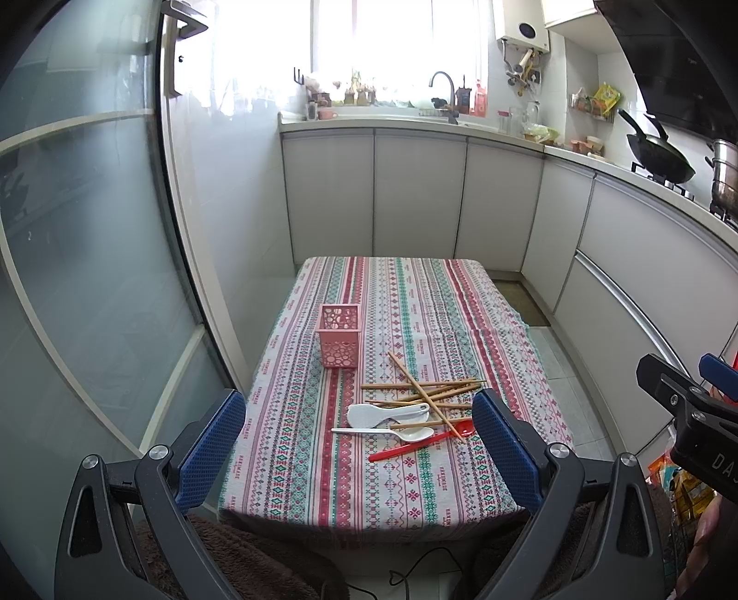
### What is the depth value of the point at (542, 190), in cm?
106.6 cm.

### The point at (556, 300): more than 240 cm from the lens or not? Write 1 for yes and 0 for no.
0

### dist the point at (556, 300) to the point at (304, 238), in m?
1.207 m.

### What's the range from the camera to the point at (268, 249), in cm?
104.3 cm.

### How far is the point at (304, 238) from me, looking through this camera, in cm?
131.9 cm.

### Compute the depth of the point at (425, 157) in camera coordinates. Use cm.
106.3 cm.

